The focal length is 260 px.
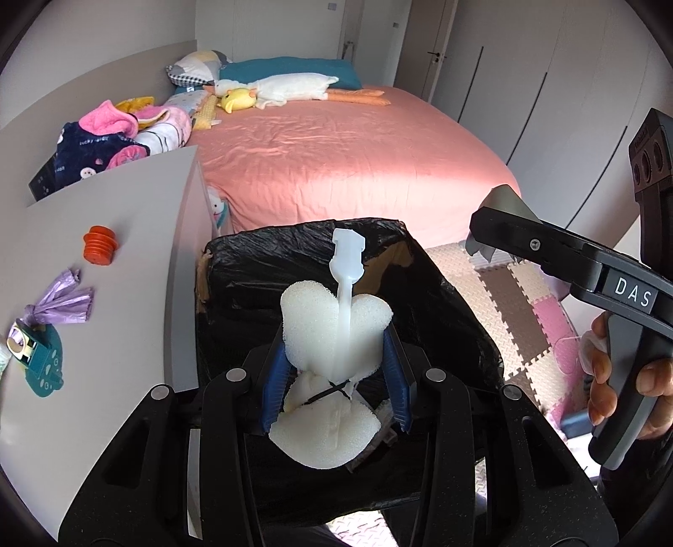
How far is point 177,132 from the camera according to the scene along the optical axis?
69.8 cm

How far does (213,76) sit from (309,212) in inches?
53.48

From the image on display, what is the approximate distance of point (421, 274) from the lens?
0.378 metres

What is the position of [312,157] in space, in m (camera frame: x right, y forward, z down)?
(-0.096, 0.908, -0.413)

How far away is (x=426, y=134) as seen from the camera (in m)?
1.217

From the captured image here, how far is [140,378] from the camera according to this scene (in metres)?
0.146

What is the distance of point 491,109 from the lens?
165.5cm

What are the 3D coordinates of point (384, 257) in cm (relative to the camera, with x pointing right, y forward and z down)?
(8.2, 45.5, -1.9)

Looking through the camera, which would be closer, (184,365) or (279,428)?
(279,428)

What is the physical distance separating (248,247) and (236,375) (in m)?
0.316

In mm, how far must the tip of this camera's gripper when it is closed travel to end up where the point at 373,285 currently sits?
403

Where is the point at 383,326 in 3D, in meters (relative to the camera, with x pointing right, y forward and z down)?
(0.020, 0.108, 0.025)

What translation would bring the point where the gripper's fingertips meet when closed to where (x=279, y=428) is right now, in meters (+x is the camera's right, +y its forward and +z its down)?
(-0.023, -0.043, 0.029)

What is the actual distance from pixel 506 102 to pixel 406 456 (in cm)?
239.5

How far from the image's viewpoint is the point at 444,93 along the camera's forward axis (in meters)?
2.113

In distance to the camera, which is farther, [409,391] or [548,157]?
[548,157]

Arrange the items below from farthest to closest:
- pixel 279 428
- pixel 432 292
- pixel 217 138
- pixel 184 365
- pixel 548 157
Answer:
pixel 548 157
pixel 217 138
pixel 432 292
pixel 184 365
pixel 279 428

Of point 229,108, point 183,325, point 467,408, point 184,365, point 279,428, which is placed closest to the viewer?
point 467,408

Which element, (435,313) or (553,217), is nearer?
(435,313)

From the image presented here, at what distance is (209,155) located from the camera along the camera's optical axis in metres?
0.843

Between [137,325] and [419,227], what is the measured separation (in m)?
1.119

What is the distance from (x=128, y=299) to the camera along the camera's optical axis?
0.183 metres

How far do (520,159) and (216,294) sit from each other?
2202mm

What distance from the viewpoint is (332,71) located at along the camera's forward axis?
1454mm

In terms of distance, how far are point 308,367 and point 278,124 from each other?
1249 millimetres

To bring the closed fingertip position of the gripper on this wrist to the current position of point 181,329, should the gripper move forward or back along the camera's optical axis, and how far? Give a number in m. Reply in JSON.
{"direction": "forward", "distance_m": 0.090}

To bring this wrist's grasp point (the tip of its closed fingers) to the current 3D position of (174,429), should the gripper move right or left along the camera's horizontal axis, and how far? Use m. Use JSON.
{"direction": "left", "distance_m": 0.048}
